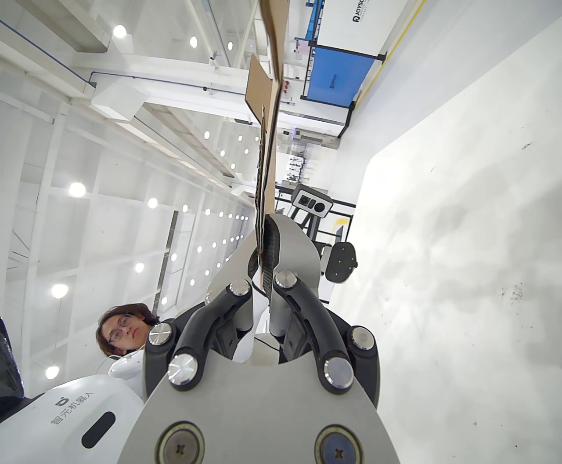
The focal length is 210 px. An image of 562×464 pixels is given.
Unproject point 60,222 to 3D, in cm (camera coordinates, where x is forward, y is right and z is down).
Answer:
(278.2, -292.5, -1.3)

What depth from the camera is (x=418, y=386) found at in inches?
10.98

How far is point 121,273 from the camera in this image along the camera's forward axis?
387.5 cm

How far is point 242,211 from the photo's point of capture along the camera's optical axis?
286.57 inches

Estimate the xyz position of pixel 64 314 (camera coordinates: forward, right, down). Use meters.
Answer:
(2.948, -3.078, 1.363)

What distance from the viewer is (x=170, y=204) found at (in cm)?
482.6

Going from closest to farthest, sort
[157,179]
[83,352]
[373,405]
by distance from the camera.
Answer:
[373,405]
[83,352]
[157,179]

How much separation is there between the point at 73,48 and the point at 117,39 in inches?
22.66

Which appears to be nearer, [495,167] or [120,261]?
[495,167]

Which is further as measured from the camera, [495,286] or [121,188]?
[121,188]

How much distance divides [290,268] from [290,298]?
1.8 cm

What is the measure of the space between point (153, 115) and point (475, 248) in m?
4.854

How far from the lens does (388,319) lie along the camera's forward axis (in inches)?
15.95

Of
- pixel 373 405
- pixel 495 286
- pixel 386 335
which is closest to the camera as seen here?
pixel 373 405

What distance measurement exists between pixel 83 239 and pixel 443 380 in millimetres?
4230

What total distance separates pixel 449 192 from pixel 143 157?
4680mm

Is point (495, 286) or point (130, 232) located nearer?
point (495, 286)

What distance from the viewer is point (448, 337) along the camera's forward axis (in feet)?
0.835

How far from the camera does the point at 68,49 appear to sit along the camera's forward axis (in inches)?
95.77

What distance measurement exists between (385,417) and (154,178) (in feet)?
16.026

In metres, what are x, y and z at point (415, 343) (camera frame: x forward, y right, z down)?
(0.313, 0.228, 0.190)

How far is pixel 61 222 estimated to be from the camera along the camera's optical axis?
2.792m

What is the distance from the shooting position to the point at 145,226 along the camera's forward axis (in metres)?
4.260
